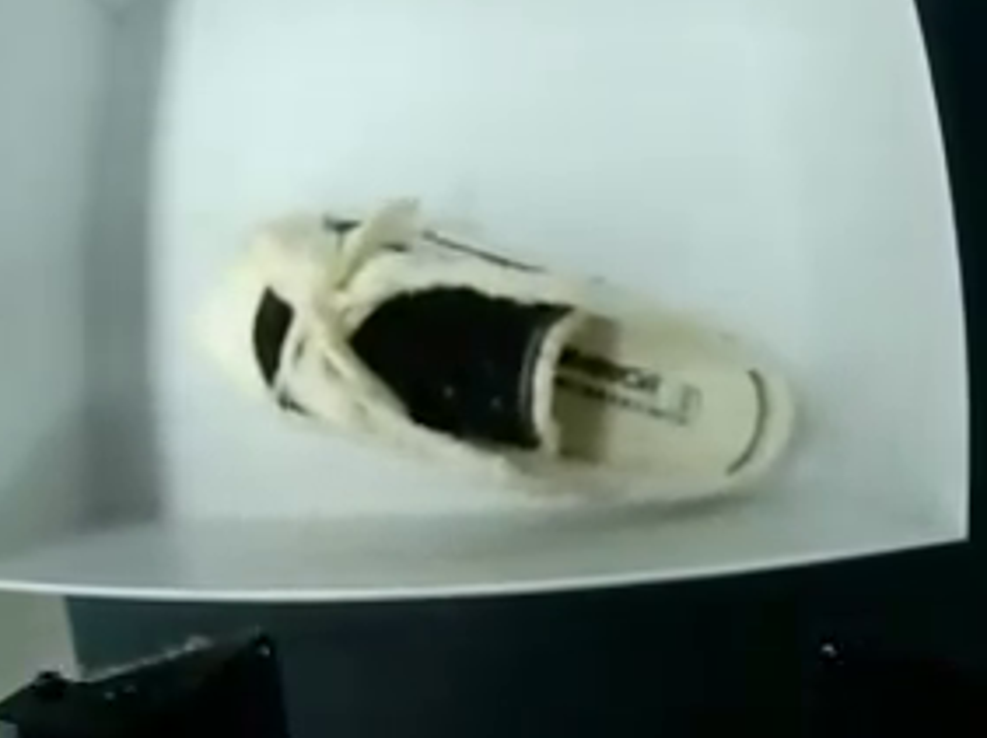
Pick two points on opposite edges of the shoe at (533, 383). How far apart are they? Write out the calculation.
Actual size ~ 24.0 cm
Endpoints: (238, 262), (762, 478)
Apparent size = sqrt((762 - 238)**2 + (478 - 262)**2) = 567 px
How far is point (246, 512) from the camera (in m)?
0.343
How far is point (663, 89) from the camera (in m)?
0.342
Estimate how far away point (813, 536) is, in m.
0.231
